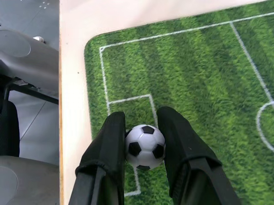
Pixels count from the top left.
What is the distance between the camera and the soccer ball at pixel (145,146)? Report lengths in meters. Approx. 0.077 meters.
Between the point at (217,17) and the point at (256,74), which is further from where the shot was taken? The point at (217,17).
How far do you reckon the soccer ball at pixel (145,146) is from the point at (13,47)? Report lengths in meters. Approx. 0.332 meters.
